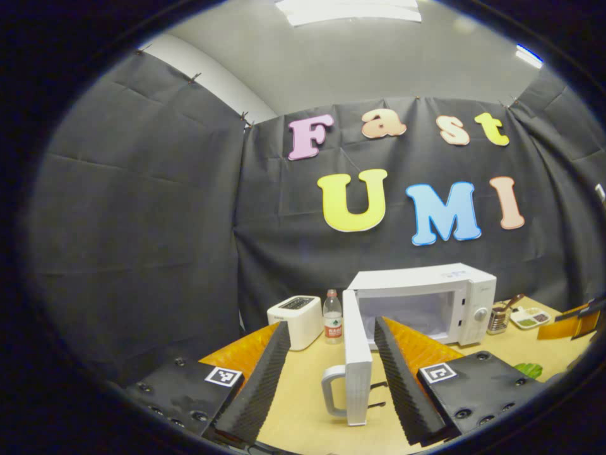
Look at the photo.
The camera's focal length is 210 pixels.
* **farthest of the white toaster @ column 298, row 318 and the spot at column 192, row 278:** spot at column 192, row 278
* **the spot at column 242, row 294 to the white toaster @ column 298, row 318 dist (centimeters):** 57.5
* **the spot at column 351, row 189 / the spot at column 172, row 266 distance (centimeters):** 91.9
* **distance from the spot at column 282, row 249 to the spot at column 192, row 278 (centimeters):** 46.8
* **the spot at column 464, row 242 or the spot at column 242, row 294 farther away:** spot at column 242, row 294
* **the spot at column 351, row 189 z-depth (centimeters):** 95.6
* **more remote of the spot at column 172, row 266 and the spot at column 244, row 202:** spot at column 244, row 202
